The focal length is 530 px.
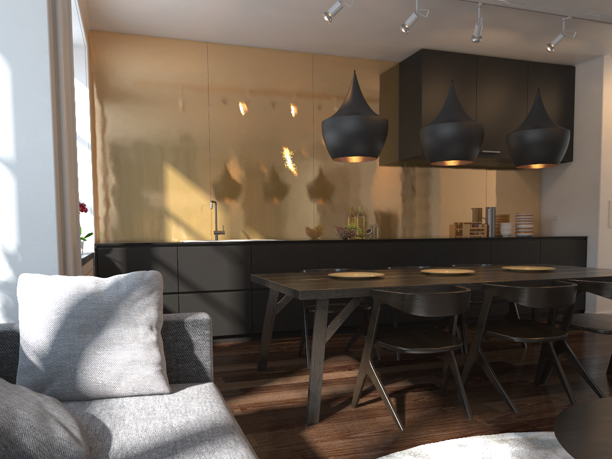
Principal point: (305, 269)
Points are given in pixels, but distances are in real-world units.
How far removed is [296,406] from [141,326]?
137cm

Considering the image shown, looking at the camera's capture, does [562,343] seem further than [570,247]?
No

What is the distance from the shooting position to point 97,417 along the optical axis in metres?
1.52

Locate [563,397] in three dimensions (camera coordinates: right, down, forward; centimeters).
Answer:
(149, 74, 306)

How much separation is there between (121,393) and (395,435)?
1.35m

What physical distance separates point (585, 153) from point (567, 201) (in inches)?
22.0

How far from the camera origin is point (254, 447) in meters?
2.38

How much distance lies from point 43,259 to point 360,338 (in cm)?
311

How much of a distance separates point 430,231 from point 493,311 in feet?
3.73

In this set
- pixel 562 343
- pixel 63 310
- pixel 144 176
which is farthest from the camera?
pixel 144 176

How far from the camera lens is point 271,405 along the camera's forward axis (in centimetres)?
296

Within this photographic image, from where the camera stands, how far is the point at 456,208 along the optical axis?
608 cm

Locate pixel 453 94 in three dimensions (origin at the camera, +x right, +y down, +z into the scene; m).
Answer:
(0.96, -1.13, 3.43)

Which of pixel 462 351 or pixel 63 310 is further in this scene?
pixel 462 351

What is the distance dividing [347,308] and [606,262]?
4.27 m

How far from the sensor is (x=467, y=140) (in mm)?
3304

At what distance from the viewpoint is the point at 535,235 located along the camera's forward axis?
6465 millimetres

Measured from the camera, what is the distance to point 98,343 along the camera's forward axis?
1.70 meters

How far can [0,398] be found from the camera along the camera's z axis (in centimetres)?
122

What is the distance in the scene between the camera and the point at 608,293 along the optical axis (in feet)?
9.74

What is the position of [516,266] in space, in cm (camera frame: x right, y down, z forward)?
(156, -2, 392)

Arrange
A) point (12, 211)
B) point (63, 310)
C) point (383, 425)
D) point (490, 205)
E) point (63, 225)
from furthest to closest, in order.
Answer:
point (490, 205), point (383, 425), point (63, 225), point (12, 211), point (63, 310)

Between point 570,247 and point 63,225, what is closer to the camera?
point 63,225
